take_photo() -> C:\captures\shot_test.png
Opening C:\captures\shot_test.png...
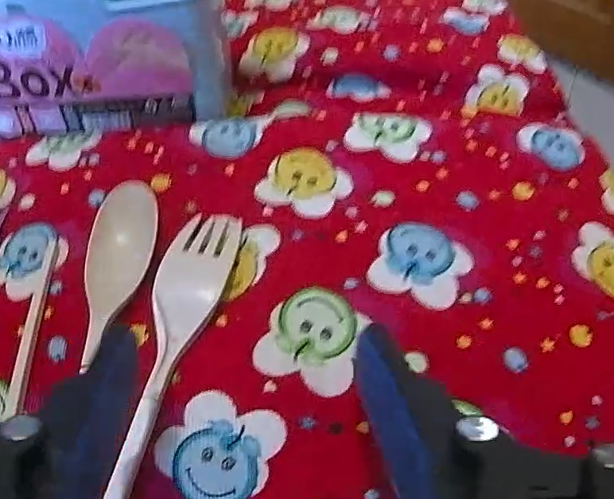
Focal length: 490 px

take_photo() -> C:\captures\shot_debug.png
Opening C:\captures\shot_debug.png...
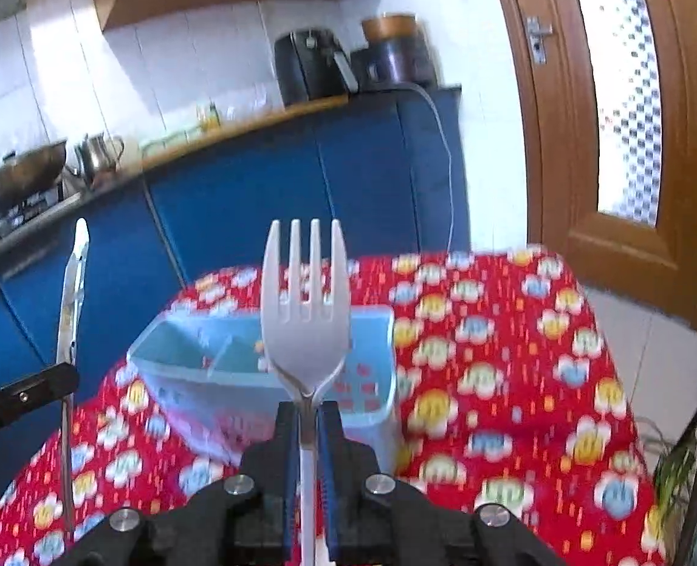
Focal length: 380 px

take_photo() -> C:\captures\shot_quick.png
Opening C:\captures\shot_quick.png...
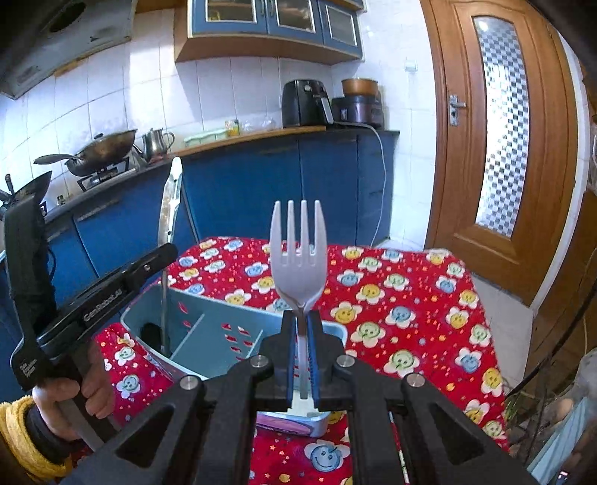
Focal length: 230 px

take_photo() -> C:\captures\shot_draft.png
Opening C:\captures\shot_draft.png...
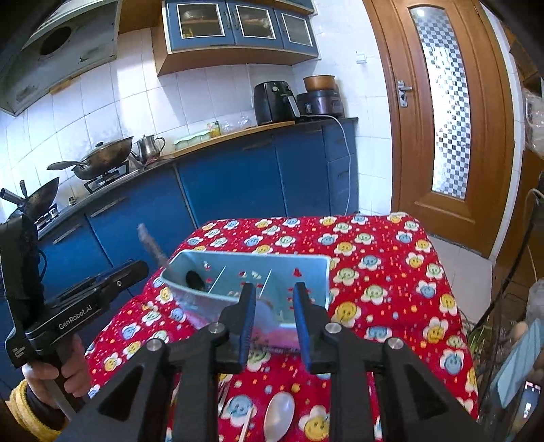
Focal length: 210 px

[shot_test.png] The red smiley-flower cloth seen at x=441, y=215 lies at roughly 19.5 cm from the camera.
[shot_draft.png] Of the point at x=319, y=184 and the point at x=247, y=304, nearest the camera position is the point at x=247, y=304.
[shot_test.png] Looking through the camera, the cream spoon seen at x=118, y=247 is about 17.7 cm away.
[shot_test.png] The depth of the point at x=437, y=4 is 31.2 cm.
